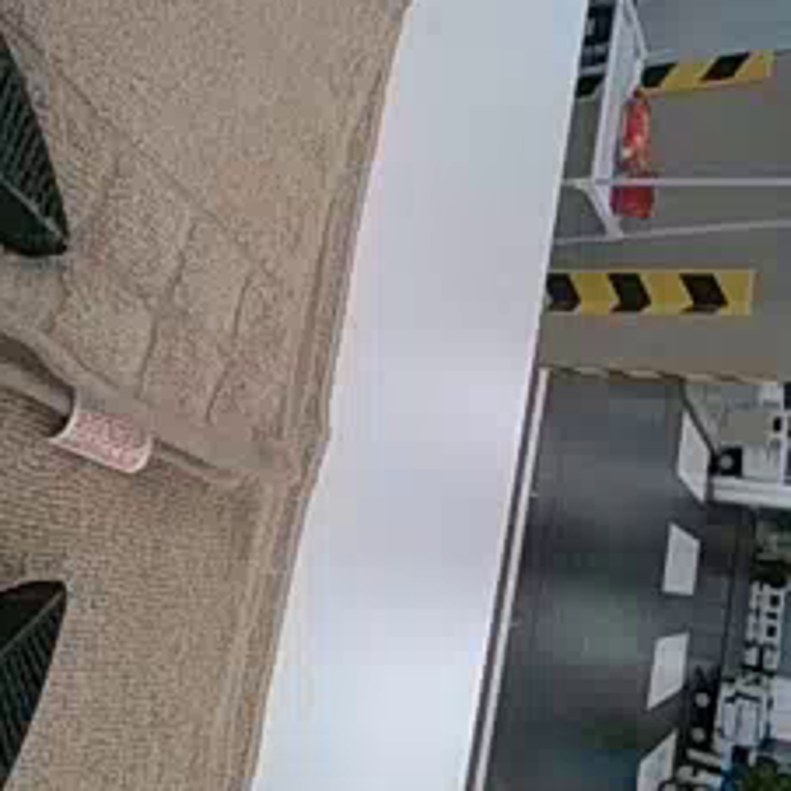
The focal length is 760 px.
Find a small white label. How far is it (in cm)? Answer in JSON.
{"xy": [99, 439], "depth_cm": 20.7}
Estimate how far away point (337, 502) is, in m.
0.325
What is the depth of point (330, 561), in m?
0.325
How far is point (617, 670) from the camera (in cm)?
483.5
